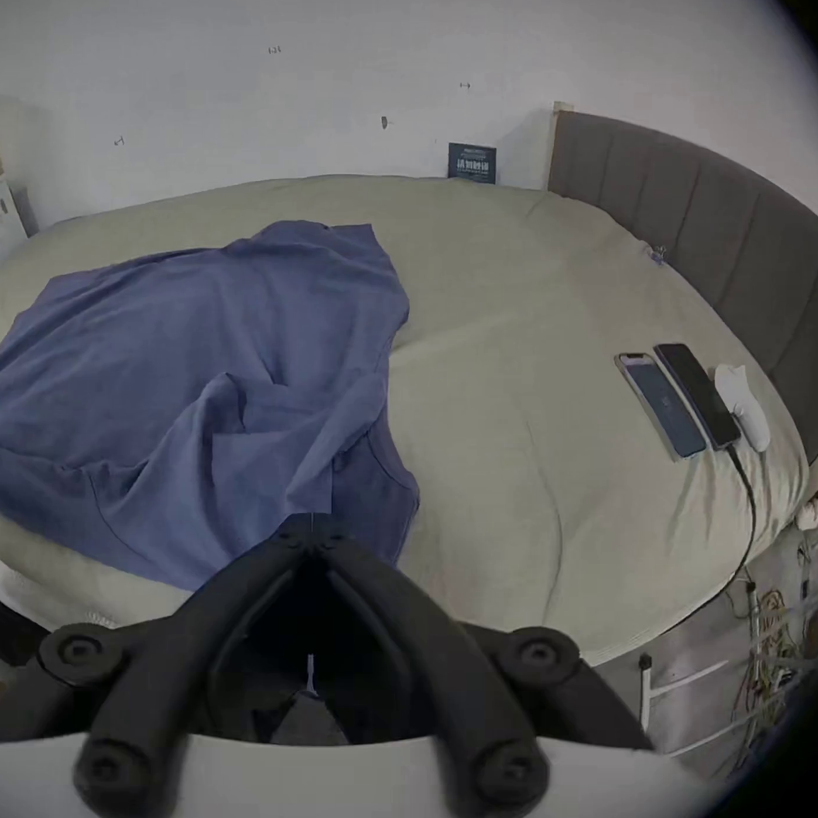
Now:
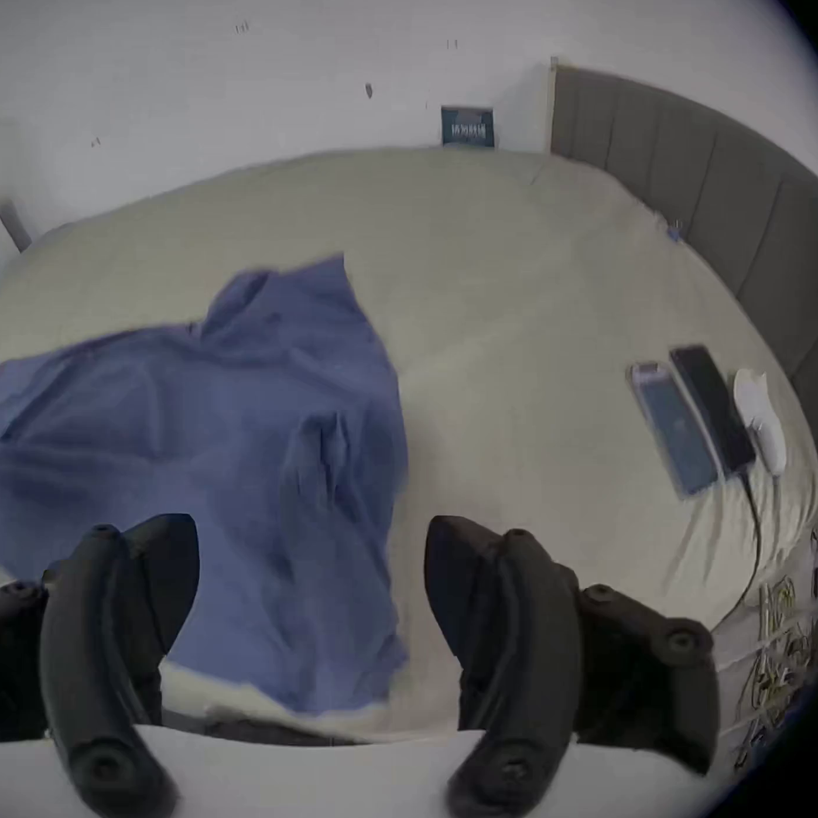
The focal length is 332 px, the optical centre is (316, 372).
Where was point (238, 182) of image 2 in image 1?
[254, 192]
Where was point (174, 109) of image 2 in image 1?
[199, 118]
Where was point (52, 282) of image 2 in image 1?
[64, 261]
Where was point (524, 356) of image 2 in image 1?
[524, 339]
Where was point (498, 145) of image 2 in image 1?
[499, 182]
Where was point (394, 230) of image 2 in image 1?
[404, 238]
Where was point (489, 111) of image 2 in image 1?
[493, 150]
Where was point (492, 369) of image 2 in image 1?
[496, 347]
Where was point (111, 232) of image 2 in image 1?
[126, 224]
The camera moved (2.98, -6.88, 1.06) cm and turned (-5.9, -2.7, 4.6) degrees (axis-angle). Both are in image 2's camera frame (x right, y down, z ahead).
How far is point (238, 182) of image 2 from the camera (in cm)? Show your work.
In image 1: (254, 192)
Lens distortion: too large to triangulate
Depth by eye ≈ 80.4 cm
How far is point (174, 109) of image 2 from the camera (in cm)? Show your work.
In image 1: (199, 118)
Lens distortion: too large to triangulate
Depth by eye ≈ 79.7 cm
